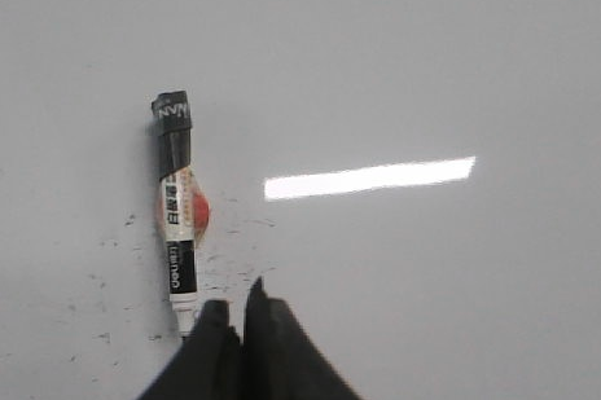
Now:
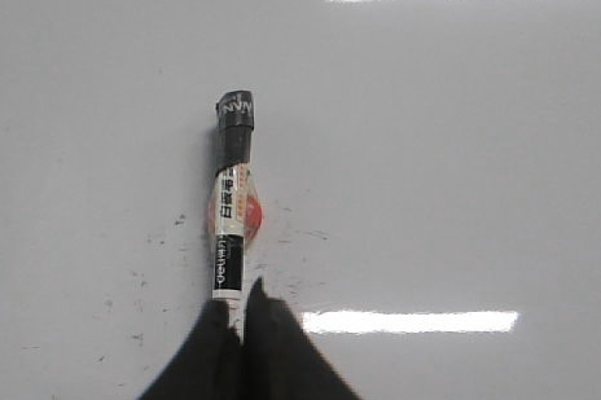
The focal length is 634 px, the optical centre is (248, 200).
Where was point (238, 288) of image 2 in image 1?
[194, 290]
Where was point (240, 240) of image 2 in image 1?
[190, 243]
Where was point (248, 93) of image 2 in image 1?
[182, 94]
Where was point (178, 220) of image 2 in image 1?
[128, 221]
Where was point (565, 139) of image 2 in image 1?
[496, 103]
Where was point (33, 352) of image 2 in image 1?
[6, 360]
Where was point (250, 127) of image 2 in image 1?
[188, 128]
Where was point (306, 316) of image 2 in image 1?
hidden
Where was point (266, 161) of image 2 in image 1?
[207, 151]
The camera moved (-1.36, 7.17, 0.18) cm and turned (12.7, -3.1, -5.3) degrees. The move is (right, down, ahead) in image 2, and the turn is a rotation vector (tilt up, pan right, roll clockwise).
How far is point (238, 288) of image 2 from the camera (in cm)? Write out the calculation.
Same point in image 1: (194, 290)
Lens distortion: small
Corrected for the turn = (194, 290) rotated by (-12.7, 3.1, 5.3) degrees = (211, 436)
Disparity in y = 436 − 288 = 148 px
Pixels from centre = 436 − 200 = 236 px
Depth = (focal length × move down − pixels from centre × move ahead) / disparity = (634 × 7.17 − 236 × 0.18) / 148 = (4545.78 − 42.48) / 148 = 4503.3 / 148 = 30.4 cm
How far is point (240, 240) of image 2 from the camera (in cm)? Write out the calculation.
Same point in image 1: (190, 243)
Lens distortion: small
Corrected for the turn = (190, 243) rotated by (-12.7, 3.1, 5.3) degrees = (212, 384)
Disparity in y = 384 − 240 = 144 px
Pixels from centre = 384 − 200 = 184 px
Depth = (focal length × move down − pixels from centre × move ahead) / disparity = (634 × 7.17 − 184 × 0.18) / 144 = (4545.78 − 33.12) / 144 = 4512.66 / 144 = 31.3 cm
